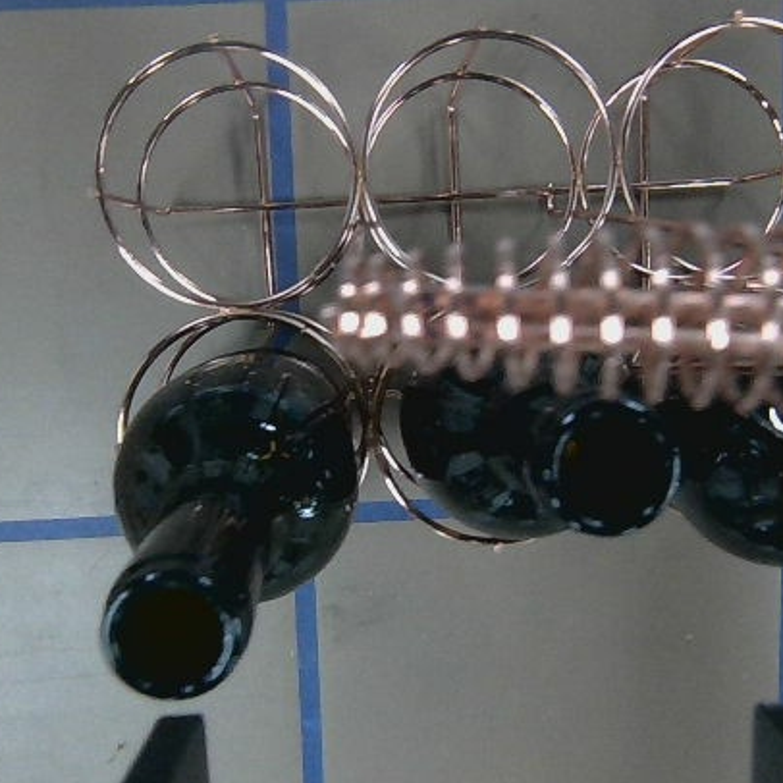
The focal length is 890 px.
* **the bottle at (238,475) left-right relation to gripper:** Left.
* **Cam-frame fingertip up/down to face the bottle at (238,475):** Up.
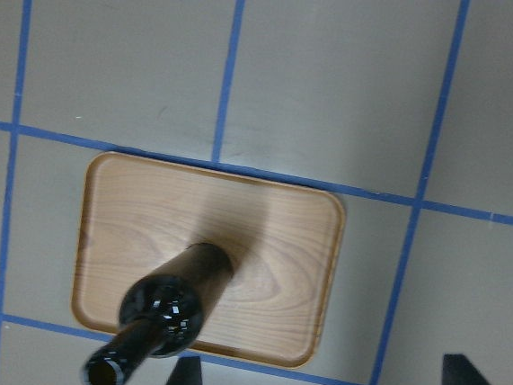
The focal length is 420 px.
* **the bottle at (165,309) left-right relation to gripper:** Left.
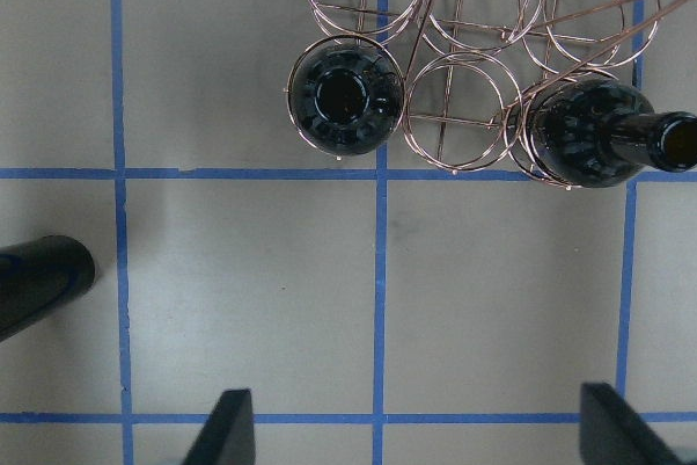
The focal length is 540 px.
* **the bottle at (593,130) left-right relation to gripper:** Right.
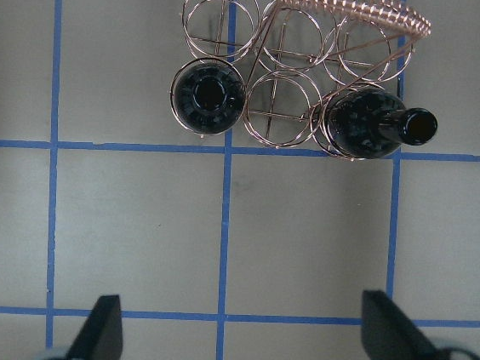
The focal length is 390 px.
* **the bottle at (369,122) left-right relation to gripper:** Right.
